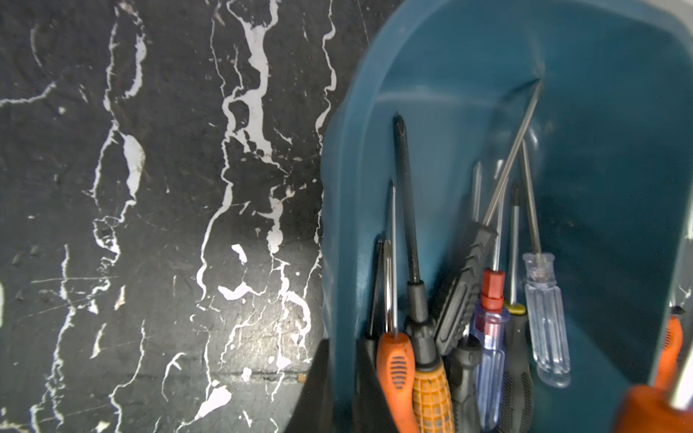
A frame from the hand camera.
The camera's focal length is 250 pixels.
the spot at pixel (84,45) distance to camera	0.109 meters
distance from camera to the spot at pixel (76,185)	0.116 meters
the spot at pixel (71,71) observed depth	0.110 meters
sensor-to-spot at pixel (310,133) distance	0.136 meters
farther one between the spot at pixel (604,55) and the spot at pixel (110,278)	The spot at pixel (110,278)
3D dist the spot at pixel (76,185) to the spot at pixel (310,133)	0.111 meters
